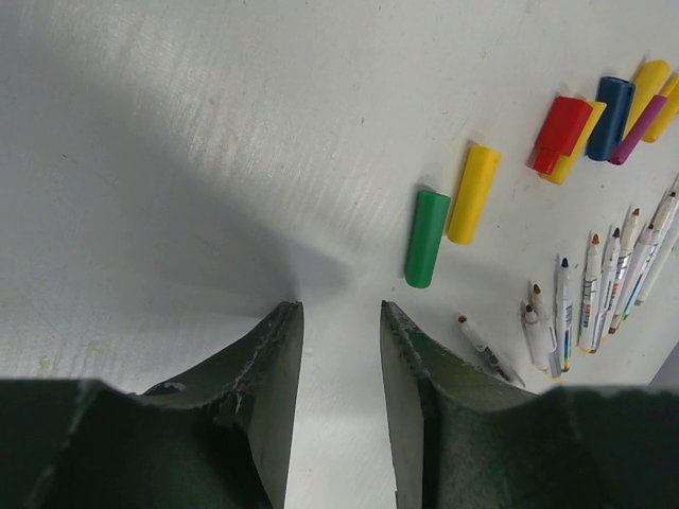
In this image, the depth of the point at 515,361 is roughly 0.291 m.
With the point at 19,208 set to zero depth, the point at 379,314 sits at 0.089 m.
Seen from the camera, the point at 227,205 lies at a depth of 0.120 m.
